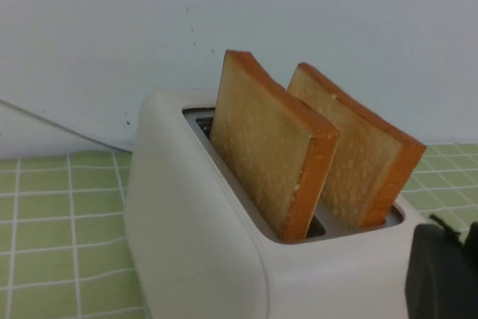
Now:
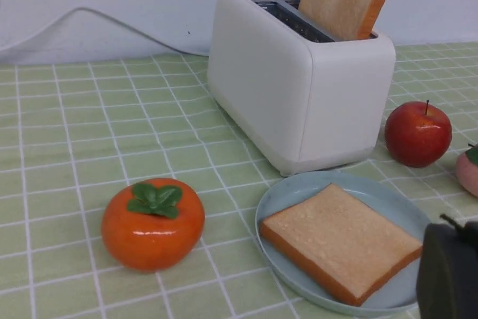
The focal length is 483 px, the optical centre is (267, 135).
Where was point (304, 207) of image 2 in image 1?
out of view
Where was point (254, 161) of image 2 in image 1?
out of view
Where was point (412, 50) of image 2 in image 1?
[437, 154]
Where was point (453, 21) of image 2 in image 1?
out of view
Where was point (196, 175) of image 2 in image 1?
out of view
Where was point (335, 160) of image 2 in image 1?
out of view
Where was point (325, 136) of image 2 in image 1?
out of view
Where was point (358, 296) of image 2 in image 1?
out of view
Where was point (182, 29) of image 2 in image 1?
[117, 119]
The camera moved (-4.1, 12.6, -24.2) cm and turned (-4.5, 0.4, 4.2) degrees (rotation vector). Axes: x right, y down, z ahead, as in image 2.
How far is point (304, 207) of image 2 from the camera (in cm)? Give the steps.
Same point in image 1: out of view, so can't triangulate
Depth by eye ≈ 49.3 cm
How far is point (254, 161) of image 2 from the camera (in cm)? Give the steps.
Same point in image 1: out of view, so can't triangulate
Depth by eye ≈ 58.9 cm
